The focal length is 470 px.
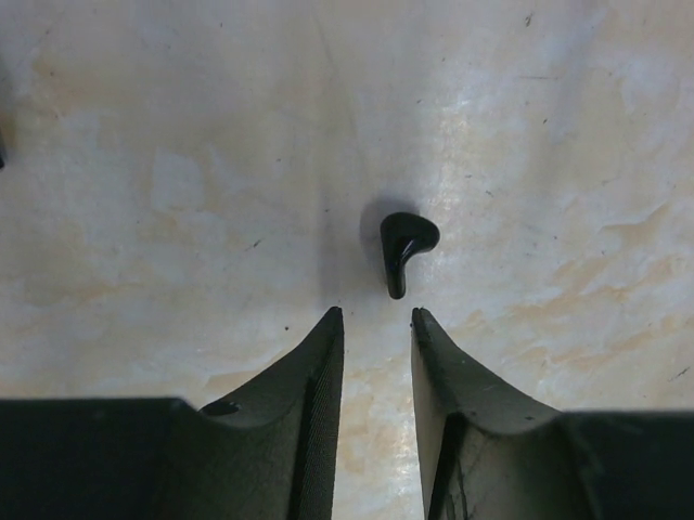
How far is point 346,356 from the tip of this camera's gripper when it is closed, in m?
0.028

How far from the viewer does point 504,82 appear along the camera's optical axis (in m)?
0.135

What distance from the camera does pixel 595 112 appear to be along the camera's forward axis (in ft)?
0.473

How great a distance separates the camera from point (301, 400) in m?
0.079

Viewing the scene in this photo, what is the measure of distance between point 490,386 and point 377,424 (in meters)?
0.111

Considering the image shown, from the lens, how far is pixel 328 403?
0.324ft

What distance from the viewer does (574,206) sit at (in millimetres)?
159

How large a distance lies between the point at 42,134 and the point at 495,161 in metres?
0.126

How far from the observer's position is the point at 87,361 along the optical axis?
15.3cm

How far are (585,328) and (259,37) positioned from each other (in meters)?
0.160

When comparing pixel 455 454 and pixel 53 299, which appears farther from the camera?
pixel 53 299

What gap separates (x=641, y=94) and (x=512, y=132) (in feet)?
0.150

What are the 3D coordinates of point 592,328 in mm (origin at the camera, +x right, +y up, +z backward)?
(101, -28, -186)

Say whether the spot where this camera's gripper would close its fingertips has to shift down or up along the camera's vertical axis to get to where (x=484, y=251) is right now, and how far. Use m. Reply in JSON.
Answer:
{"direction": "up", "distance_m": 0.022}

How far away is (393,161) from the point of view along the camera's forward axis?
0.140 meters

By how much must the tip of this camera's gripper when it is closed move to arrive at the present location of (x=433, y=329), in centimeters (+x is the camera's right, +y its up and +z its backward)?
(1.3, 0.1, 2.7)

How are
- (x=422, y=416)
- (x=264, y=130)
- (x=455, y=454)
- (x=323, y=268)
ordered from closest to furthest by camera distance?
(x=455, y=454) < (x=422, y=416) < (x=264, y=130) < (x=323, y=268)

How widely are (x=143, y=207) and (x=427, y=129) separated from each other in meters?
0.084

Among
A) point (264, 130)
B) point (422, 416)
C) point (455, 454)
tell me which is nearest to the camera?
point (455, 454)

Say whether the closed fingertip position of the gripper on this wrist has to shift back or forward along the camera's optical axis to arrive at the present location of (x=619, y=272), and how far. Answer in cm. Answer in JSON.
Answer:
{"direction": "forward", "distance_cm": 2.7}

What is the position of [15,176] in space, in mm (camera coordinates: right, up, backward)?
(-85, 22, -125)

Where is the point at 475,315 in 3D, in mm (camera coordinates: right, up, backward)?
(48, -21, -172)

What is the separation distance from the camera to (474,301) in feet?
0.554

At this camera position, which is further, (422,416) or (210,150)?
(210,150)

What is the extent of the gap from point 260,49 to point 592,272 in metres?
0.140

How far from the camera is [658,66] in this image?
14.1 cm
